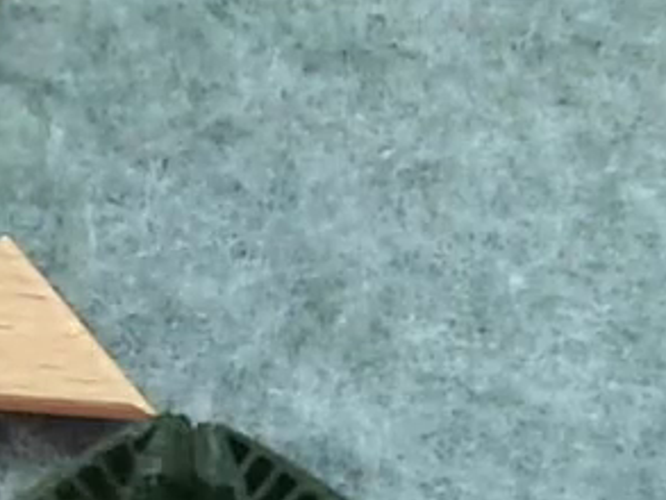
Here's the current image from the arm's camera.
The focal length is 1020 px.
Question: Camera distance of point 292,57?
Answer: 0.166 meters.

Question: Would you say point 392,78 sits under 0.37 meters away from the camera?
Answer: Yes.

Question: Which has the larger distance to the camera, point 317,130 or point 160,451?
Answer: Point 317,130.

Question: Guess how far point 89,42 is from the lens.
Answer: 0.163 meters.

Question: how far away is point 469,105 from the camera in this shot
Answer: 0.167 meters.

Question: how about point 360,255, is it farther than 0.29 meters from the camera
Answer: No.

